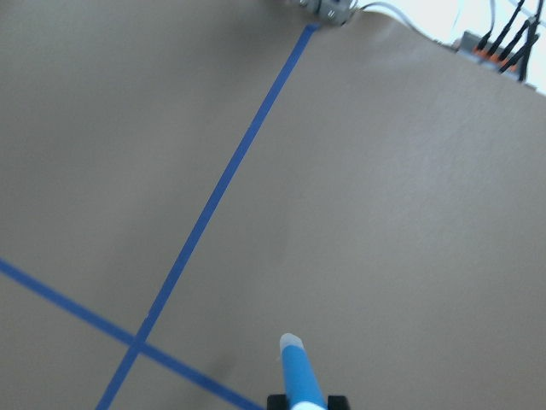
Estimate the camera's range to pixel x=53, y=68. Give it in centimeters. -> I'd say 42.6 cm.
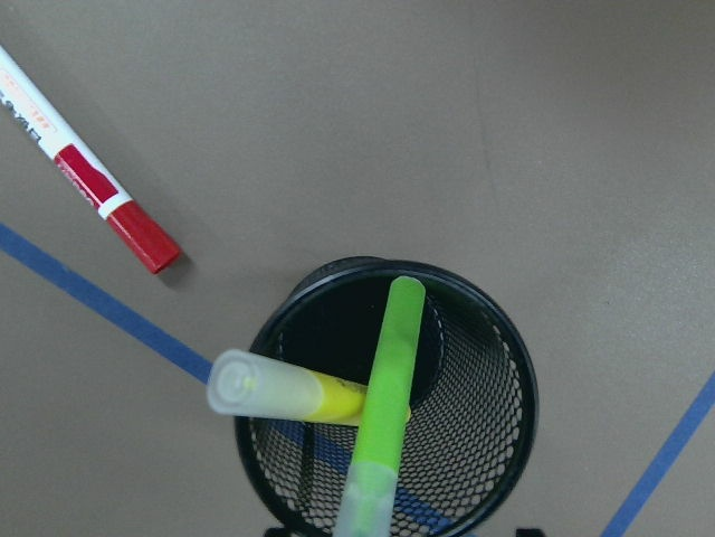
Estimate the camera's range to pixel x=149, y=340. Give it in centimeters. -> I'd say 23.9 cm.
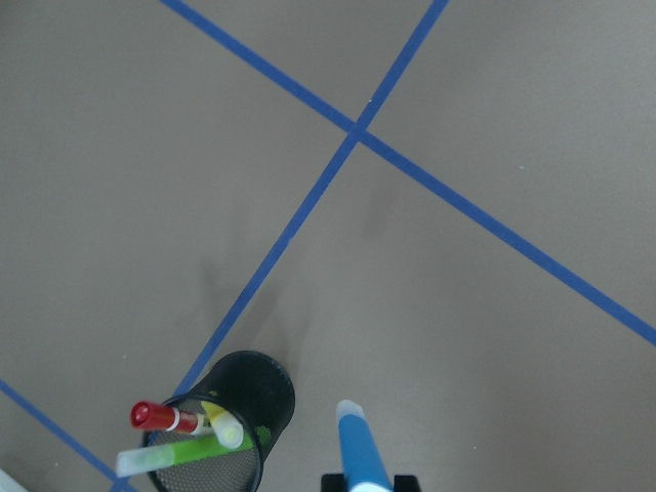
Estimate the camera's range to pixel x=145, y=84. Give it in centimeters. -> I'd say 40.6 cm.
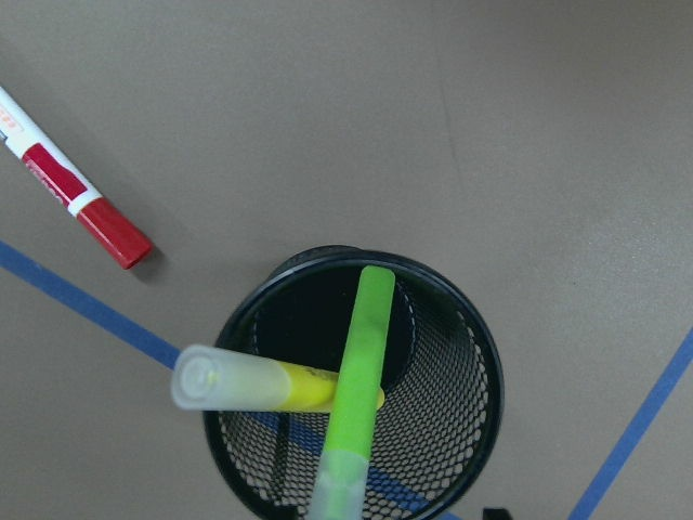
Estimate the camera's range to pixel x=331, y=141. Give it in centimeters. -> I'd say 23.7 cm.
